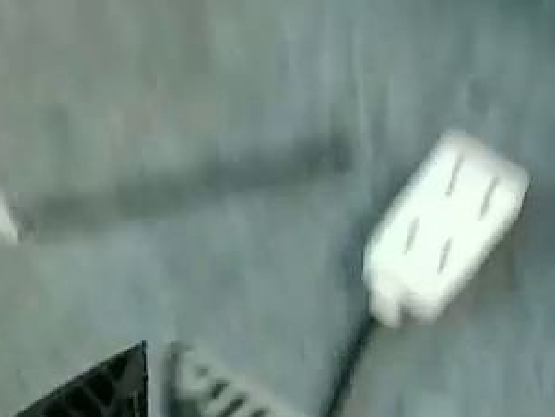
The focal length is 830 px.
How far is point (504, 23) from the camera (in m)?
0.271
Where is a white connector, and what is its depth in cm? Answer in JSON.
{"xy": [458, 205], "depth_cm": 25.4}
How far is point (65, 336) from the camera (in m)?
0.317
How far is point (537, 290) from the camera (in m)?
0.268
